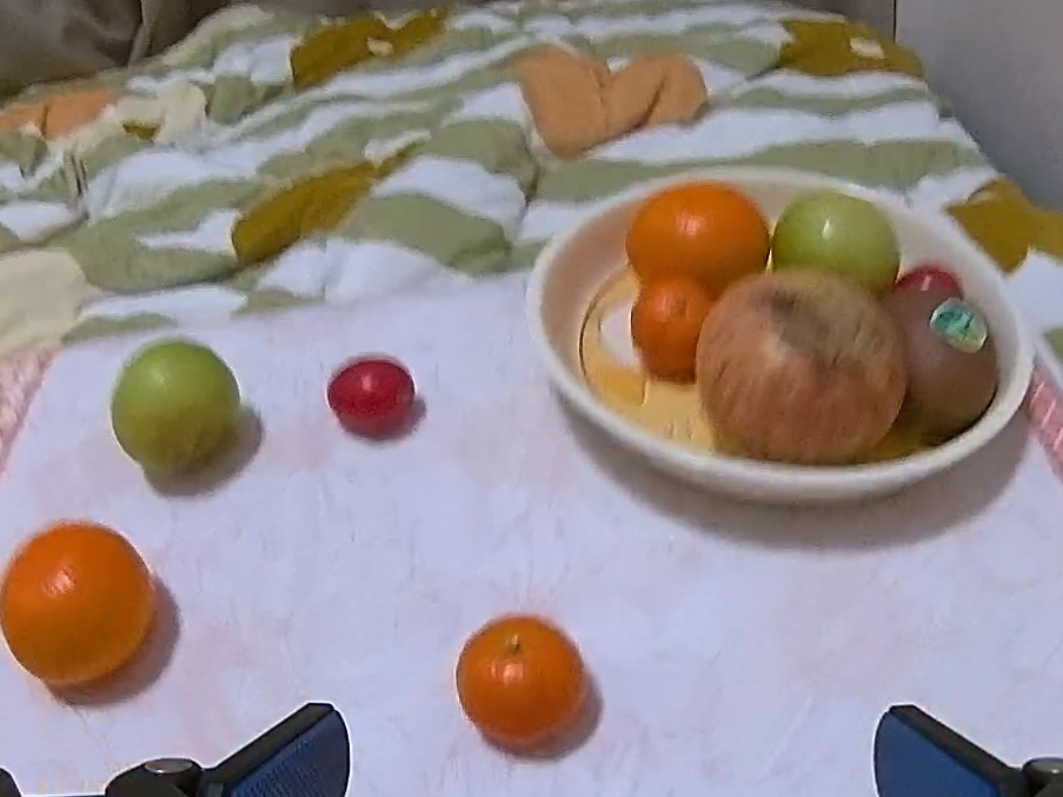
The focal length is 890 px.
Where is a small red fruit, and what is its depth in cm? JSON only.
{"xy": [371, 396], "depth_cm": 32.9}
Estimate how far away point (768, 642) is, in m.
0.275
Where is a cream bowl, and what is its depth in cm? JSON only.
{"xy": [929, 462], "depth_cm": 27.8}
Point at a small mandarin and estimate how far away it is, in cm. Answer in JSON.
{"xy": [520, 681], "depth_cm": 23.9}
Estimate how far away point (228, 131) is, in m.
0.959
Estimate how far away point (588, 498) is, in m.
0.316
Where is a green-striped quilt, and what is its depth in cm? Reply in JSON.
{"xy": [359, 125], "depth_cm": 89.0}
